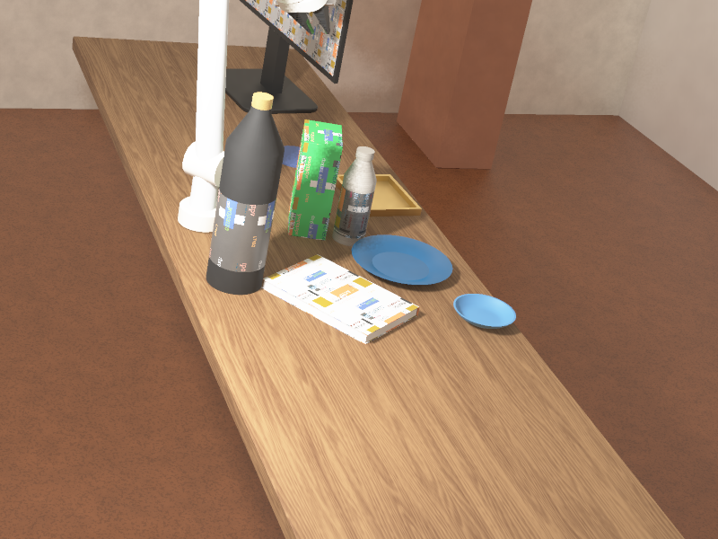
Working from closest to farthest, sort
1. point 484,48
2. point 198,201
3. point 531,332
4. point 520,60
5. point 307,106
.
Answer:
point 198,201, point 307,106, point 531,332, point 484,48, point 520,60

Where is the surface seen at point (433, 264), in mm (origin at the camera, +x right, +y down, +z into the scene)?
(126, -8, 2340)

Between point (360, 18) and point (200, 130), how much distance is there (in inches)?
116.69

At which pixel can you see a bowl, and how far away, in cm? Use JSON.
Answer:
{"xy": [484, 311], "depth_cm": 223.7}

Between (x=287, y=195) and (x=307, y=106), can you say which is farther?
(x=307, y=106)

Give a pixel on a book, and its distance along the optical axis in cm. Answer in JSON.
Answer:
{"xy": [340, 298], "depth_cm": 216.1}

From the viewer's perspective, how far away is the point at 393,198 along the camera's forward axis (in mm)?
2558

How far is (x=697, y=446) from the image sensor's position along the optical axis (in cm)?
363.3

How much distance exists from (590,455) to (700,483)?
166.3 cm

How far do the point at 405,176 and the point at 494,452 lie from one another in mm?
2998

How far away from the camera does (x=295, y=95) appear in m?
2.908

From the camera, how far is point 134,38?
4.791m

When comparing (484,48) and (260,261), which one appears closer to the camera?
(260,261)

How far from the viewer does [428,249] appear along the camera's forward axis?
7.790 ft

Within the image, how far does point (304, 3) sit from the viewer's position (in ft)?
7.756

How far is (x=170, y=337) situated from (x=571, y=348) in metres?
1.146

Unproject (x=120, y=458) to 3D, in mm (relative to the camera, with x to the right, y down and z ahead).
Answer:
(-537, 426, 3146)

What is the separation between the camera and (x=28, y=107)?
15.632 ft

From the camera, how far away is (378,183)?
260.6 centimetres
